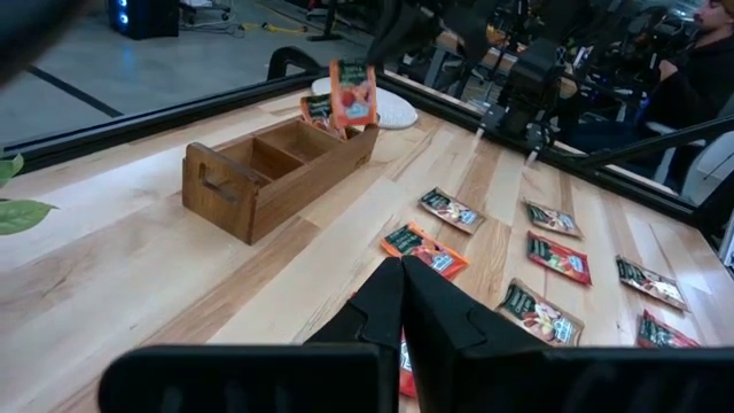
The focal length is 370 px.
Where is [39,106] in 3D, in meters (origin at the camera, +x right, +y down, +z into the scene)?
(-1.647, -0.520, 1.839)

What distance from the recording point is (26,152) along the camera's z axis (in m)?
0.309

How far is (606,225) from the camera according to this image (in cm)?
55.0

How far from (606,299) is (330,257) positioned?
0.302 metres

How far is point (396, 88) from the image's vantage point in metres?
0.774

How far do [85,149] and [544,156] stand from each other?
0.698 meters

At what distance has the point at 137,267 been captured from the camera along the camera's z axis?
26.7 cm

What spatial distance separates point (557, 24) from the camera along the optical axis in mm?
601

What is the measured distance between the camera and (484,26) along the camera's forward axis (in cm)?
36.3

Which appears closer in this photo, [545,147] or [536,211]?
[536,211]

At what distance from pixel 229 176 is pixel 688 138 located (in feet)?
2.344

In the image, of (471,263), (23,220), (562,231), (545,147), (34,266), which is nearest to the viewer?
(23,220)

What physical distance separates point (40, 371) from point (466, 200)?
1.426 feet

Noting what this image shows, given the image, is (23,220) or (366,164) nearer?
(23,220)

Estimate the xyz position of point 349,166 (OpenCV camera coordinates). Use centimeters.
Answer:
(-2.4, -5.2, 44.7)

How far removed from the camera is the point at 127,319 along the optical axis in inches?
9.22

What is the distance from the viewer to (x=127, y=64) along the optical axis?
8.264ft
